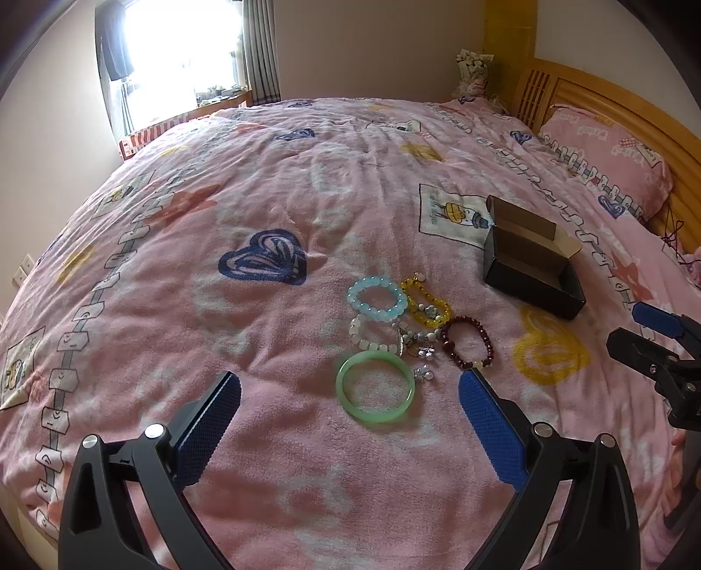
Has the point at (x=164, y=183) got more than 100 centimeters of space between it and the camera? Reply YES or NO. NO.
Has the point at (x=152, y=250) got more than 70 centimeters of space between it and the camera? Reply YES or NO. NO.
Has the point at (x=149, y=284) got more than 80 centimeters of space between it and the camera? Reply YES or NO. NO.
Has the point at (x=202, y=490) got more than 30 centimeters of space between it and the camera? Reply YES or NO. NO.
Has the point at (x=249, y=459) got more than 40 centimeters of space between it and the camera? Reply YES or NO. NO.
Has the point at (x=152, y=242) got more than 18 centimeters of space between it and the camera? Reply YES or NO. YES.
